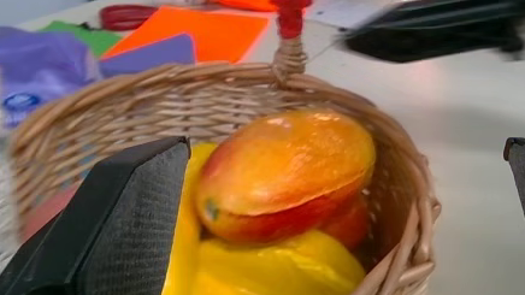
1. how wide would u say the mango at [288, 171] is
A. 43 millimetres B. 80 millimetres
B.
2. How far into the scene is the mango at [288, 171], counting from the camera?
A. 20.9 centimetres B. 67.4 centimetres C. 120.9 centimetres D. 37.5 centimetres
A.
